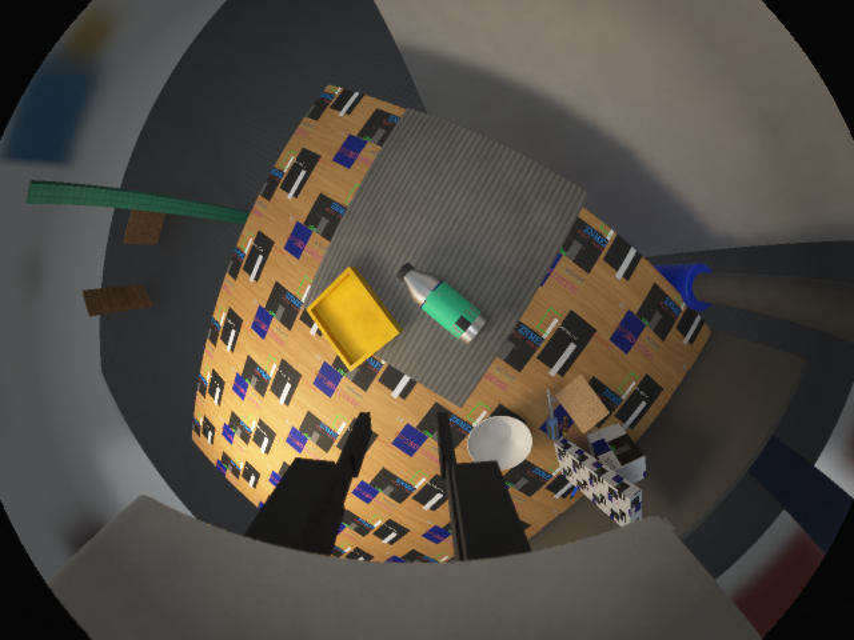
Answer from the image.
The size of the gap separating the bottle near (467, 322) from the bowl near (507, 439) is 13.0 cm.
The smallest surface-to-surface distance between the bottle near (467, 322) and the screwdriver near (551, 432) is 16.3 cm.
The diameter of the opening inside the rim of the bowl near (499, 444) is 11.2 cm.
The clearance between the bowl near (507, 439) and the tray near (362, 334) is 20.4 cm.
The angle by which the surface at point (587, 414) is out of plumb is 74 deg.
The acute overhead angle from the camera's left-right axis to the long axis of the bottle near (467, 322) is 39 deg.
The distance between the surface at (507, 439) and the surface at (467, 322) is 25.0 cm.
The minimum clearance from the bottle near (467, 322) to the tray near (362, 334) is 5.5 cm.
